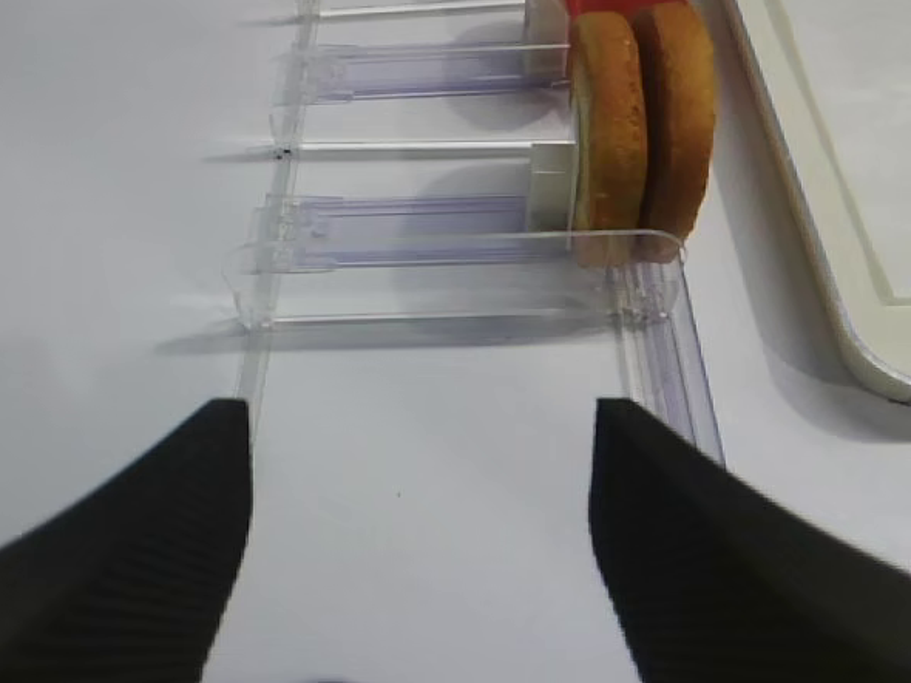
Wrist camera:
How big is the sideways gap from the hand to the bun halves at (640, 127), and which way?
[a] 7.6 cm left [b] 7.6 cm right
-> [b] 7.6 cm right
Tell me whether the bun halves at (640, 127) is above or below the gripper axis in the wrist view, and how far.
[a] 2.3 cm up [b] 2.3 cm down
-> [a] 2.3 cm up
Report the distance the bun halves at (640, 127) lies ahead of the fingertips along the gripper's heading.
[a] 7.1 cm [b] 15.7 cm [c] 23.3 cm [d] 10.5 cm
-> [b] 15.7 cm
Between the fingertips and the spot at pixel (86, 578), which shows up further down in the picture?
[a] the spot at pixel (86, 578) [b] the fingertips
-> [a] the spot at pixel (86, 578)
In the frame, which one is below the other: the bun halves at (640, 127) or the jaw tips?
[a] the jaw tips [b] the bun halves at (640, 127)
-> [a] the jaw tips
